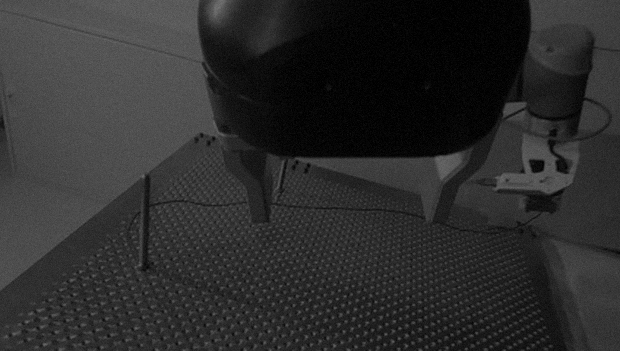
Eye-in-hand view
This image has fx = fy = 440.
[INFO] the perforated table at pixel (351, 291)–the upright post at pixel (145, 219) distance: 33 cm
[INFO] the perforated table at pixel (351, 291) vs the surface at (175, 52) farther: the surface at (175, 52)
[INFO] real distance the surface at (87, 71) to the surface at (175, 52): 36 cm
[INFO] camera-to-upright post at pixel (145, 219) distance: 62 cm
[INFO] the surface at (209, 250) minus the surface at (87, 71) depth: -87 cm
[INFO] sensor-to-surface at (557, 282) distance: 85 cm
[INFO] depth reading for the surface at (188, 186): 87 cm
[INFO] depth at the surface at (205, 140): 106 cm
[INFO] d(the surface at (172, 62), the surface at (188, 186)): 81 cm
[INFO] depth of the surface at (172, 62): 152 cm
